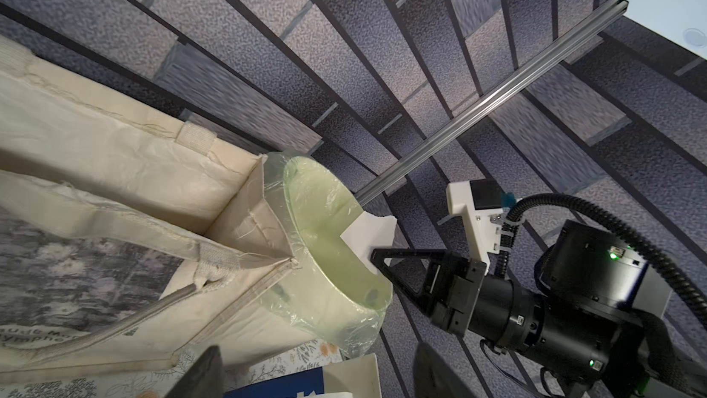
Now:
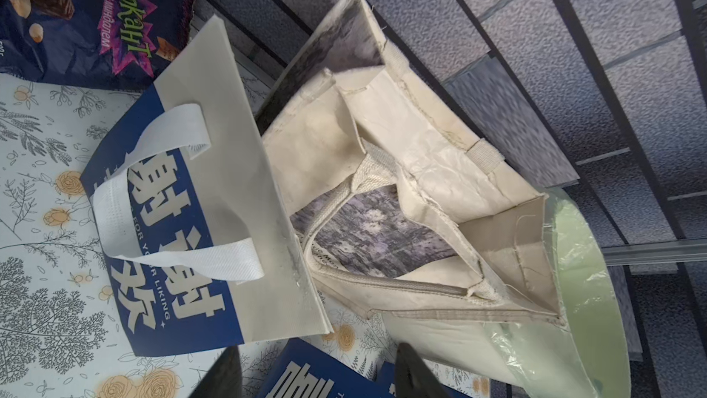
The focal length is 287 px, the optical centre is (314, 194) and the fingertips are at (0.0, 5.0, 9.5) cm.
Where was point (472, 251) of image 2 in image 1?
[190, 237]
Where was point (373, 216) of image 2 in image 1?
[53, 253]
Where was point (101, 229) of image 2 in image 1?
out of view
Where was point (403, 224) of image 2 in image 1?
[107, 245]
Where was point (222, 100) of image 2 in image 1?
out of view
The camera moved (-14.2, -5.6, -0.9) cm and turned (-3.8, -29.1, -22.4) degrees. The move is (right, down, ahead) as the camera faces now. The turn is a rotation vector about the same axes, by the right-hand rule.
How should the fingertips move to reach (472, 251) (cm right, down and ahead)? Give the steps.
Match in image 1: (190, 237)
Lens distortion: small
Without the rotation = (190, 237) rotated by (3.8, 29.1, 22.4) degrees = (337, 196)
Disparity in x = 337 - 472 = -135 px
Pixels from centre = 337 - 314 = 23 px
Depth = (focal length * move right - pixels from centre * move ahead) / disparity = (287 * (-14.2) - 23 * (-0.9)) / (-135) = (-4075.4 - (-20.7)) / (-135) = -4054.7 / (-135) = 30.0 cm
Right of the camera: about 16.5 cm
Down from the camera: about 5.6 cm
From the fingertips = (right, down, depth) - fingertips = (16.5, 5.6, 30.0) - (0.0, 5.0, 9.5) = (16.5, 0.6, 20.5) cm
If I closed now, would that point be between the fingertips? no
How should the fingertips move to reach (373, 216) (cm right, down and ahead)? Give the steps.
Match in image 1: (53, 253)
Lens distortion: small
Without the rotation = (53, 253) rotated by (3.8, 29.1, 22.4) degrees = (246, 168)
Disparity in x = 246 - 373 = -127 px
Pixels from centre = 246 - 314 = -68 px
Depth = (focal length * move right - pixels from centre * move ahead) / disparity = (287 * (-14.2) - (-68) * (-0.9)) / (-127) = (-4075.4 - 61.2) / (-127) = -4136.6 / (-127) = 32.6 cm
Right of the camera: about 6.7 cm
Down from the camera: about 2.3 cm
From the fingertips = (right, down, depth) - fingertips = (6.7, 2.3, 32.6) - (0.0, 5.0, 9.5) = (6.7, -2.7, 23.1) cm
If I closed now, would that point be between the fingertips? no
